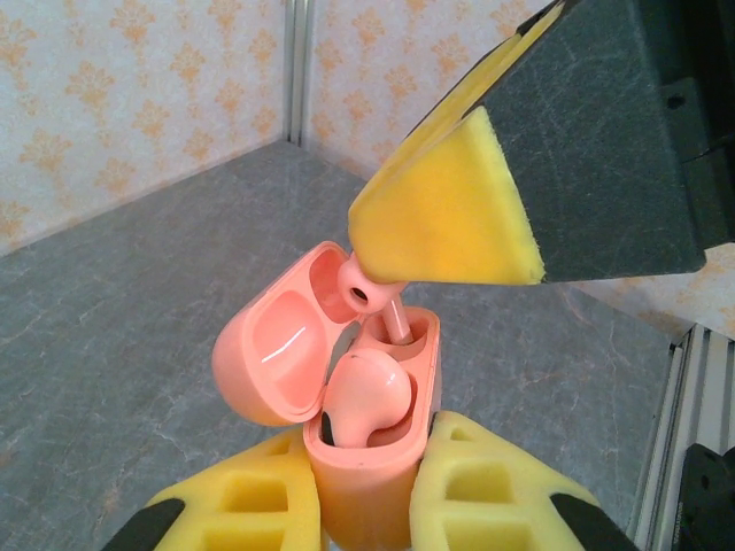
[request] How wide must the gripper open to fit around the seated earbud at (369, 387)? (in inches)
[reply] It's about 0.6 inches across.
[request] what is distance of the salmon-pink charging case at (271, 355) to the camera
(in inches)
[reply] It's 3.1 inches away.
[request] Tell me the distance from the viewpoint to the seated earbud at (369, 387). (in inches)
[reply] Somewhere near 2.9 inches.
